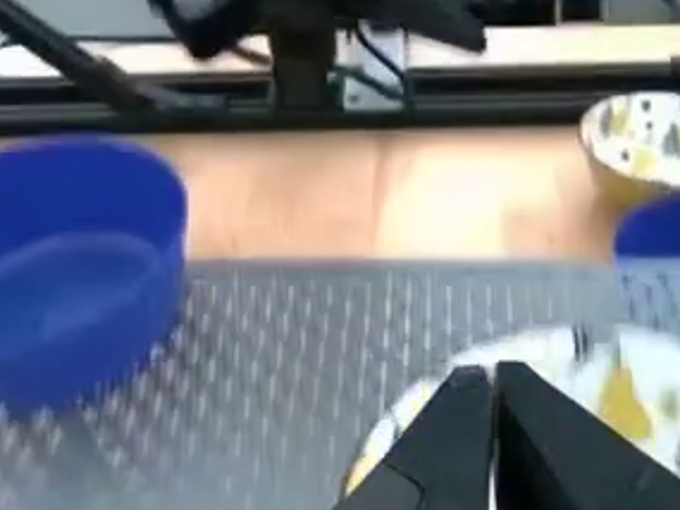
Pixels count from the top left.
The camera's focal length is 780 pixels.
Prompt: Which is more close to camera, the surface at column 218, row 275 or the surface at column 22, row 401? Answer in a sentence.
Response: I'd say the surface at column 22, row 401.

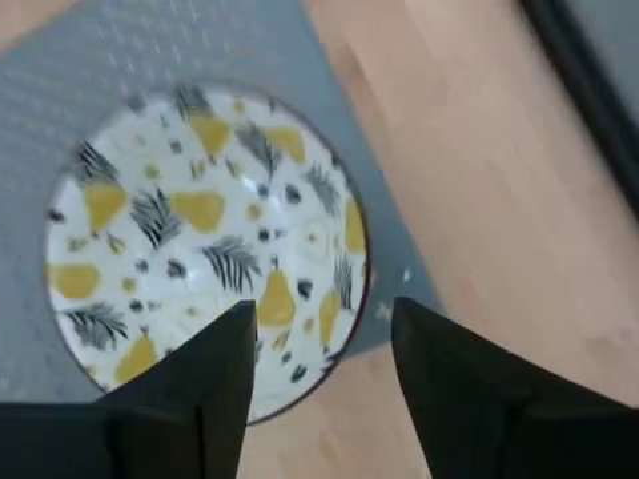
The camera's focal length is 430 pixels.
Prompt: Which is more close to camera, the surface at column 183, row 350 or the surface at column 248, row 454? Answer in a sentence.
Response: I'd say the surface at column 183, row 350.

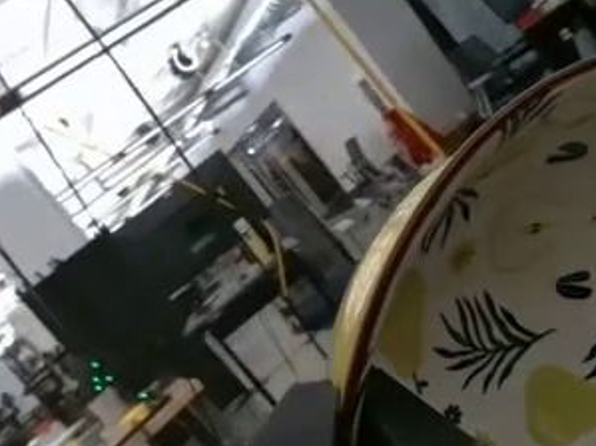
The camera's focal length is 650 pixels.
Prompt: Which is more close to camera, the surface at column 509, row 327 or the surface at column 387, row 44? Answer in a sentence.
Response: I'd say the surface at column 509, row 327.

